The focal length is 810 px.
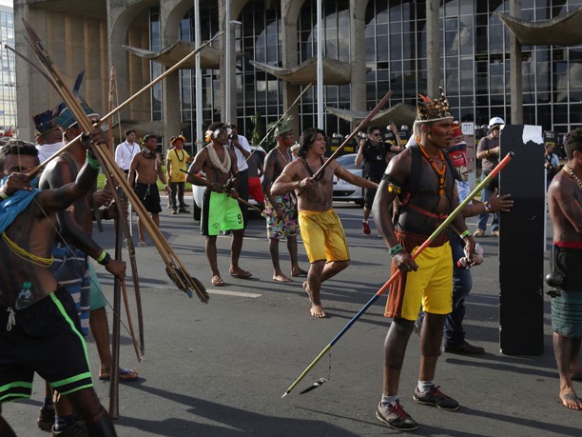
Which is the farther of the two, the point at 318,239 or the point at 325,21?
the point at 325,21

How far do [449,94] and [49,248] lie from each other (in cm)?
4313

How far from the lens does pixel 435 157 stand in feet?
17.1

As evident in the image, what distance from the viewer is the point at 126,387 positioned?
19.1ft

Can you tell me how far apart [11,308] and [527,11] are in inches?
1685

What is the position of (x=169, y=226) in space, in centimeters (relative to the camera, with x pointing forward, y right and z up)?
(1643, -245, -15)

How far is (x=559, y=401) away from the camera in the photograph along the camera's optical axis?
532 cm

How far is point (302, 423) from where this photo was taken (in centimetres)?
501

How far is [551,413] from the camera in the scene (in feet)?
16.7

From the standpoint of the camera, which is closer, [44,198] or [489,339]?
[44,198]

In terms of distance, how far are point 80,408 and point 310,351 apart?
3.13 meters

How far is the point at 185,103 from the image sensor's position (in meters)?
54.3

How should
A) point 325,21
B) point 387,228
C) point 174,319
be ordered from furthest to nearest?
point 325,21 → point 174,319 → point 387,228

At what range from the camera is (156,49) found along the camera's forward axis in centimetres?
5303

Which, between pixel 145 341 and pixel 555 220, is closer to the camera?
pixel 555 220

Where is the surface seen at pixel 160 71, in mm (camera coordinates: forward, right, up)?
(54121, -8712, 9756)

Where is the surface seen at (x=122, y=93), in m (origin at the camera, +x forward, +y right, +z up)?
(52.24, -10.86, 8.01)

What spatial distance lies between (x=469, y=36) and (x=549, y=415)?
4151 cm

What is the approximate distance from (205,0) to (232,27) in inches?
414

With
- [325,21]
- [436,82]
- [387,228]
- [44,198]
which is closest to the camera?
[44,198]

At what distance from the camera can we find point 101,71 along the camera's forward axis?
61.4m

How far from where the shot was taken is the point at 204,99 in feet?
172

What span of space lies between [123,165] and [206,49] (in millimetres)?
30879
